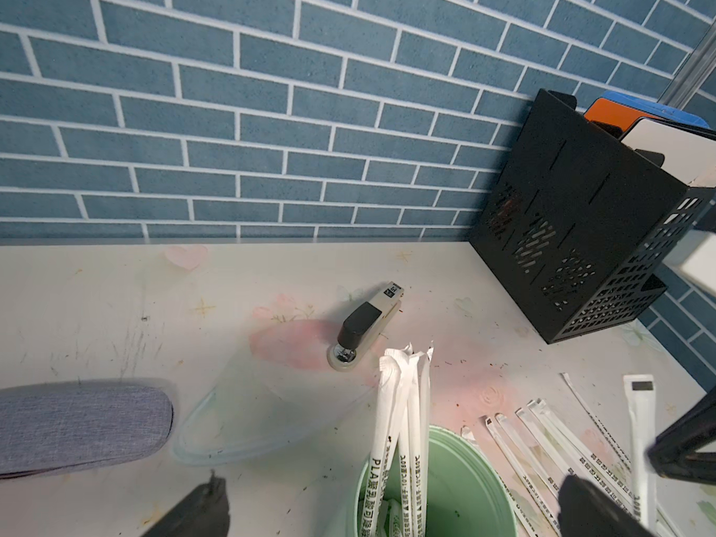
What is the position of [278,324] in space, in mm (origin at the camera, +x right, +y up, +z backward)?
(-99, -68, -458)

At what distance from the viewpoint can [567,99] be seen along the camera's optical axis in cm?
54.4

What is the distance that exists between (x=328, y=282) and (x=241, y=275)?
0.386 ft

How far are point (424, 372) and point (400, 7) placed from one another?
426mm

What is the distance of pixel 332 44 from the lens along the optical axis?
0.44 m

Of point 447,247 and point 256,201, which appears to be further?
point 447,247

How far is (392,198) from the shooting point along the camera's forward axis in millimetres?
619

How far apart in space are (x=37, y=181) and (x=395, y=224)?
487 millimetres

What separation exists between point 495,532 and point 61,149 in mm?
555

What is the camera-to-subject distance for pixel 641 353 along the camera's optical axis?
0.58 m

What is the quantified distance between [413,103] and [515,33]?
0.551ft

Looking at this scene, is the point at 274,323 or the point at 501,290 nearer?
the point at 274,323

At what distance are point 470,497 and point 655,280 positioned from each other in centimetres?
59.4

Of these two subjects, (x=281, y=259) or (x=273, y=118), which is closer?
(x=273, y=118)

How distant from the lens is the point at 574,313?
1.651ft

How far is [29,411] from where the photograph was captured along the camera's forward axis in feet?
1.01

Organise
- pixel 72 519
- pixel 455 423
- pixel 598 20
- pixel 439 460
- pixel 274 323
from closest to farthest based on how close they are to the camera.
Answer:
pixel 439 460
pixel 72 519
pixel 455 423
pixel 274 323
pixel 598 20

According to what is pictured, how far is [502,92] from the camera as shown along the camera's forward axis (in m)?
0.55

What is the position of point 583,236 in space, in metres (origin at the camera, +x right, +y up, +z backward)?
(0.326, 0.042, -0.481)

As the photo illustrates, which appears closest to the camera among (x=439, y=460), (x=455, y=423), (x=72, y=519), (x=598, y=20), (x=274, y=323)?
(x=439, y=460)

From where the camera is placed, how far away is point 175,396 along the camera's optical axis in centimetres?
37.1

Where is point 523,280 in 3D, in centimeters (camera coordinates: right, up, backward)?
(28.7, -2.1, -58.4)

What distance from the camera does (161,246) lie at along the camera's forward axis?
1.656 feet
